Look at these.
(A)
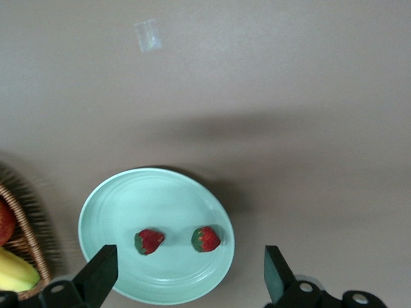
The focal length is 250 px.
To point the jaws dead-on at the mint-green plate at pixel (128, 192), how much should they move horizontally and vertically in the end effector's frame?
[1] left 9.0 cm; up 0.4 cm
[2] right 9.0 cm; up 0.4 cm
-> [1]
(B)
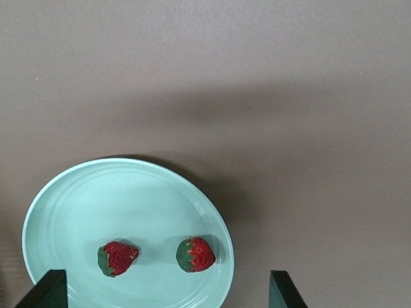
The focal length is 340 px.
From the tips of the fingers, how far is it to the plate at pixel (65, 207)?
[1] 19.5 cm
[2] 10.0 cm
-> [1]
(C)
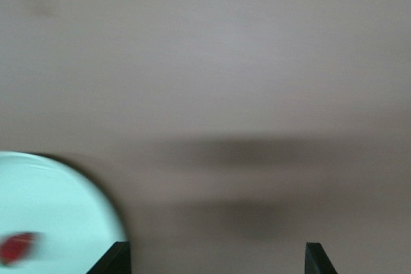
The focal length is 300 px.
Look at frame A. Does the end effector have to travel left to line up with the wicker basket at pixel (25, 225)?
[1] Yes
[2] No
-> [1]
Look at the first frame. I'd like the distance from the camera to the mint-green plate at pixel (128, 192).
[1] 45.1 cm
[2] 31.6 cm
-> [2]
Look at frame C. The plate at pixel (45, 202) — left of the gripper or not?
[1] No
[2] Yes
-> [2]
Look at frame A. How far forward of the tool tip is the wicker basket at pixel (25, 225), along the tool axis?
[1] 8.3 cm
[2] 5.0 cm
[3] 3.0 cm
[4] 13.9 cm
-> [4]
